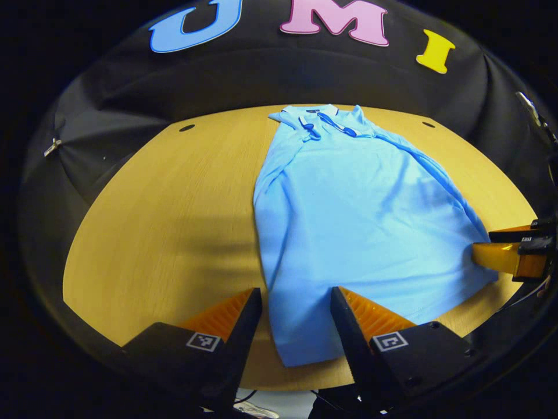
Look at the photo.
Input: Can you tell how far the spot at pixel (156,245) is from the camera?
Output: 19cm
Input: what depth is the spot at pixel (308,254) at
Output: 16cm
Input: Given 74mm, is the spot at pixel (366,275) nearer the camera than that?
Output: no
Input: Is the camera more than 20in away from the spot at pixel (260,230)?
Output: no
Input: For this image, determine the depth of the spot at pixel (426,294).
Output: 11cm
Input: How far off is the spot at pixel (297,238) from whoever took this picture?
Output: 17cm
